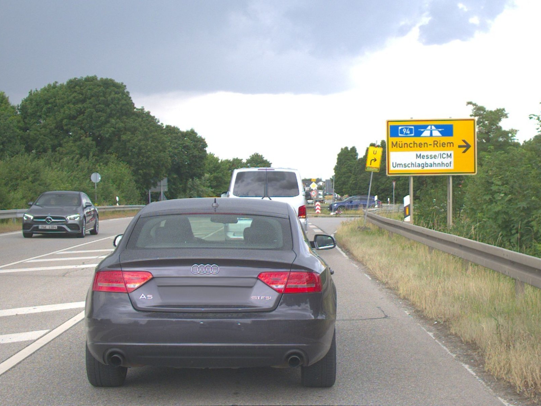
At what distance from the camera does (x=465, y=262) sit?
18623 millimetres

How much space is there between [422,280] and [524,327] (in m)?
5.76

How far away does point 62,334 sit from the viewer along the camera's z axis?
1174 cm

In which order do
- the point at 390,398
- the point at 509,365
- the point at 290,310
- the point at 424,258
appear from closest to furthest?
the point at 290,310 < the point at 390,398 < the point at 509,365 < the point at 424,258

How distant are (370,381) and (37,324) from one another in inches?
191

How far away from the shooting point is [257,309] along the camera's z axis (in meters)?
7.58

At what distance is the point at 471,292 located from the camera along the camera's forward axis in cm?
1387

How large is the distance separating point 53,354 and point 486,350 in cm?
387

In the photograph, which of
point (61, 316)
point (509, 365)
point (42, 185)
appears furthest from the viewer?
point (42, 185)

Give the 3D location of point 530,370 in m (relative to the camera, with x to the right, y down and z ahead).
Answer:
(1.93, 1.23, 8.60)

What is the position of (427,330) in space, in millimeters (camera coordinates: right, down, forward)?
(1649, 1326, 12133)

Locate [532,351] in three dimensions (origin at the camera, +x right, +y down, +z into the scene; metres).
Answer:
(2.12, 1.19, 9.38)

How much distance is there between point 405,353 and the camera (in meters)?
10.5

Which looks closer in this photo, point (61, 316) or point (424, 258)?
point (61, 316)

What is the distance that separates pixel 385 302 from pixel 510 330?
475 cm

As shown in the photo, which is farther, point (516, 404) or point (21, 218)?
point (21, 218)

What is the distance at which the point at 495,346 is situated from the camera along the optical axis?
33.0 ft

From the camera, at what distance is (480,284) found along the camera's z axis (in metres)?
14.6

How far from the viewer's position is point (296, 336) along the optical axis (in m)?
7.53

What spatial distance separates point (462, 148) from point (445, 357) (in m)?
21.1

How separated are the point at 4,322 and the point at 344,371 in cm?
483

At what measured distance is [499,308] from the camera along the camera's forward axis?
11935 mm

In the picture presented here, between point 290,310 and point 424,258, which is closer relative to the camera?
point 290,310
